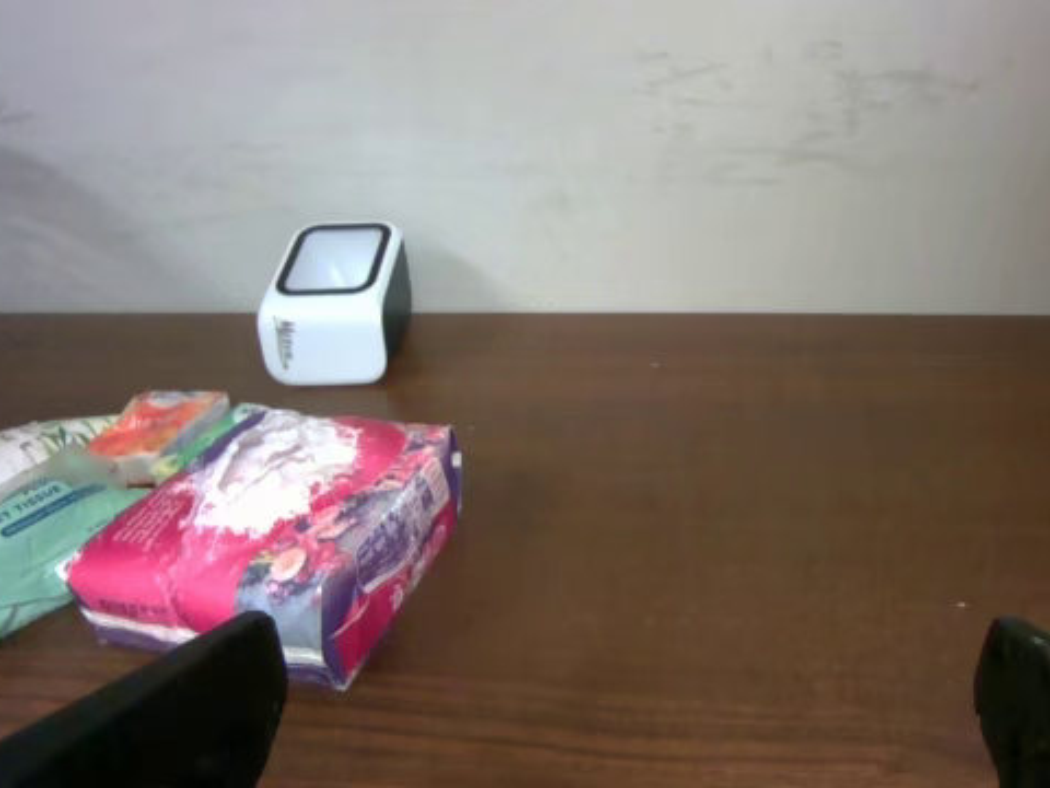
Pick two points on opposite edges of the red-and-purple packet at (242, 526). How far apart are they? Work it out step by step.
True size ≈ 12.7 cm
Edge pixels: (136, 505), (427, 565)
Size in pixels = sqrt((427 - 136)^2 + (565 - 505)^2) = 297 px
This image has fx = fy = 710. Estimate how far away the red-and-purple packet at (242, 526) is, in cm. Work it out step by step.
Distance = focal length * true size / size in pixels = 710 * 12.7 / 297 = 30.4 cm
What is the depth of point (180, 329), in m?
0.622
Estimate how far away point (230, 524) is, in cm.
29.3
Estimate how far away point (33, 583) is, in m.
0.321
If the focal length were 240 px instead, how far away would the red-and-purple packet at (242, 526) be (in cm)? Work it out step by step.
Distance = focal length * true size / size in pixels = 240 * 12.7 / 297 = 10.3 cm
